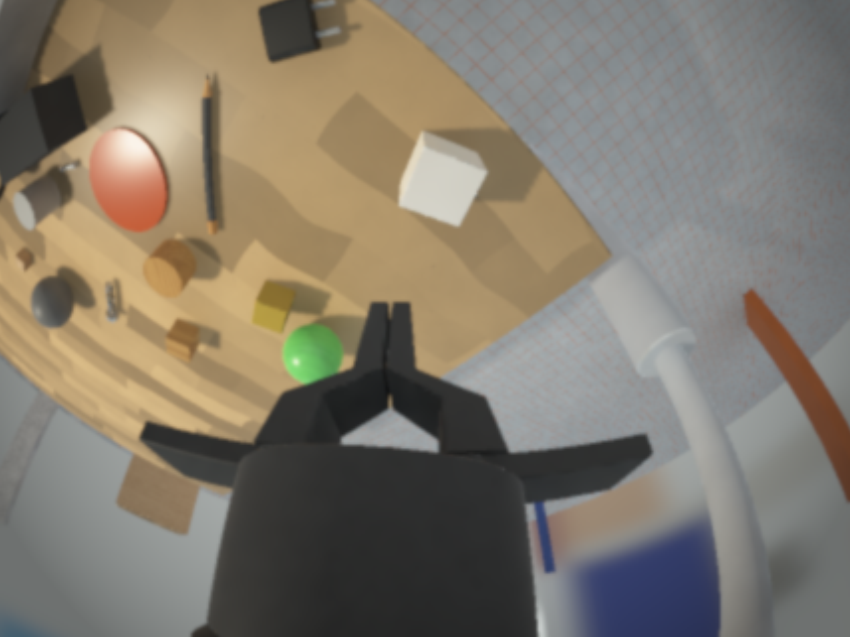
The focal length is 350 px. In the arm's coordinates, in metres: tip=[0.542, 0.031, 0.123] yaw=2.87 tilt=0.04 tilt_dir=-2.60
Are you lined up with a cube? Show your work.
Cube: at (183, 340)
Going straight down, the gripper lands at: (404, 161)
Error right in the picture ≈ -0.241 m
Error up in the picture ≈ -0.155 m
Picture right, in the arm's axes = (cos(yaw), sin(yaw)) = (cos(2.87), sin(2.87)) = (-0.963, 0.268)
Picture up, in the arm's axes = (-sin(yaw), cos(yaw)) = (-0.268, -0.963)
Move = error right × picture right + error up × picture up = -0.241 × (-0.963, 0.268) + (-0.155) × (-0.268, -0.963) = (0.274, 0.085) m
Goal = tip + move = (0.542, 0.031) + (0.274, 0.085) = (0.816, 0.116) m
Distance to move = √(0.274² + 0.085²) = 0.287 m
Lined up (within 0.02 m)? 0.287 ≥ 0.02, so no
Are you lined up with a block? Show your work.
Block: at (441, 179)
Going straight down, the gripper lands at: (404, 161)
Error right in the picture ≈ 0.023 m
Error up in the picture ≈ 0.002 m
Picture right, in the arm's axes = (cos(yaw), sin(yaw)) = (cos(2.87), sin(2.87)) = (-0.963, 0.268)
Picture up, in the arm's axes = (-sin(yaw), cos(yaw)) = (-0.268, -0.963)
Move = error right × picture right + error up × picture up = 0.023 × (-0.963, 0.268) + 0.002 × (-0.268, -0.963) = (-0.023, 0.004) m
Goal = tip + move = (0.542, 0.031) + (-0.023, 0.004) = (0.519, 0.035) m
Distance to move = √((-0.023)² + 0.004²) = 0.023 m
Lined up (within 0.02 m)? 0.023 ≥ 0.02, so no
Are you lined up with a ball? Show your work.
Ball: at (312, 352)
Going straight down, the gripper lands at: (404, 161)
Error right in the picture ≈ -0.083 m
Error up in the picture ≈ -0.142 m
Picture right, in the arm's axes = (cos(yaw), sin(yaw)) = (cos(2.87), sin(2.87)) = (-0.963, 0.268)
Picture up, in the arm's axes = (-sin(yaw), cos(yaw)) = (-0.268, -0.963)
Move = error right × picture right + error up × picture up = -0.083 × (-0.963, 0.268) + (-0.142) × (-0.268, -0.963) = (0.118, 0.115) m
Goal = tip + move = (0.542, 0.031) + (0.118, 0.115) = (0.660, 0.146) m
Distance to move = √(0.118² + 0.115²) = 0.165 m
Lined up (within 0.02 m)? 0.165 ≥ 0.02, so no
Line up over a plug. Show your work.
Plug: at (292, 26)
Going straight down, the gripper lands at: (404, 161)
Error right in the picture ≈ -0.062 m
Error up in the picture ≈ 0.099 m
Picture right, in the arm's axes = (cos(yaw), sin(yaw)) = (cos(2.87), sin(2.87)) = (-0.963, 0.268)
Picture up, in the arm's axes = (-sin(yaw), cos(yaw)) = (-0.268, -0.963)
Move = error right × picture right + error up × picture up = -0.062 × (-0.963, 0.268) + 0.099 × (-0.268, -0.963) = (0.033, -0.112) m
Goal = tip + move = (0.542, 0.031) + (0.033, -0.112) = (0.575, -0.081) m
Distance to move = √(0.033² + (-0.112)²) = 0.117 m
Lined up before the move (within 0.02 m)? 0.117 ≥ 0.02, so no
